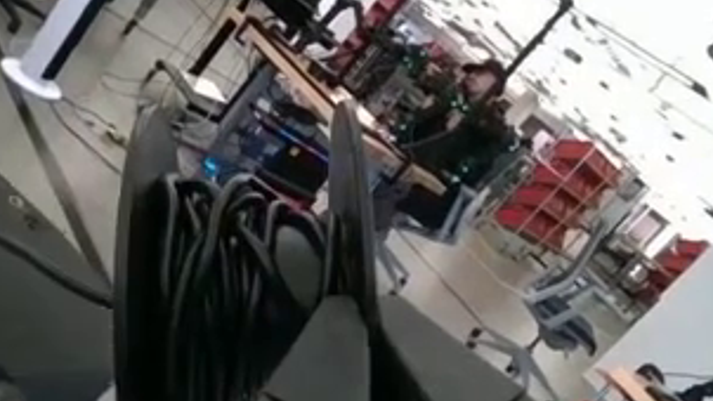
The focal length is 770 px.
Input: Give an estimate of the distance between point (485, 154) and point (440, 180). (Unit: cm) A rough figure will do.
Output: 25 cm
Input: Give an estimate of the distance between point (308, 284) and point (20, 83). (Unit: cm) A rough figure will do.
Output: 335 cm
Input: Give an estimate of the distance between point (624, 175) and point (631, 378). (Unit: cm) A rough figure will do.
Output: 247 cm
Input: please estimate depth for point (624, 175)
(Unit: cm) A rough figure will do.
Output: 505 cm
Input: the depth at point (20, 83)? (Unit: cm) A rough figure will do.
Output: 312 cm
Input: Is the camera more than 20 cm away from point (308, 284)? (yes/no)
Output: No
